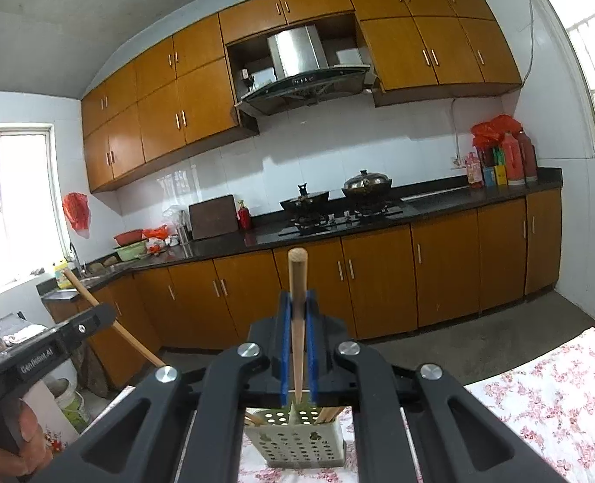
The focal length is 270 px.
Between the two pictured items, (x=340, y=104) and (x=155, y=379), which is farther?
(x=340, y=104)

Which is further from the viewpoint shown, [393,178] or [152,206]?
[152,206]

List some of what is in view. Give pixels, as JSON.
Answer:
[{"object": "red floral cloth", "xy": [550, 401]}]

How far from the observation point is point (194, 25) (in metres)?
1.377

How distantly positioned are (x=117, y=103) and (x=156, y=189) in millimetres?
892

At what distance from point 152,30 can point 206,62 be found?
866mm

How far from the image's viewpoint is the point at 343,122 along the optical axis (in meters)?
1.774

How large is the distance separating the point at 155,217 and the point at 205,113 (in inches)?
46.34

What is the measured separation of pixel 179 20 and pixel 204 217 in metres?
1.744

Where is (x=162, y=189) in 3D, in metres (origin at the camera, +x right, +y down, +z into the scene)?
(-1.229, -0.466, 2.163)

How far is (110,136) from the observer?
1.712 meters

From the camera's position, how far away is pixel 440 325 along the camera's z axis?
1484 millimetres

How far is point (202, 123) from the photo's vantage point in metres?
1.563

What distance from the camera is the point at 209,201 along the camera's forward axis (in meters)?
2.043

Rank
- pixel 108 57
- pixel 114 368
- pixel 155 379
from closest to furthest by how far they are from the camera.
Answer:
1. pixel 155 379
2. pixel 114 368
3. pixel 108 57

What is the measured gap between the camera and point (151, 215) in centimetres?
224.1

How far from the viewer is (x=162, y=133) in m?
1.627

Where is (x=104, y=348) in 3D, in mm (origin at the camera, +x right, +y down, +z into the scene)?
(-1276, 726, 1316)
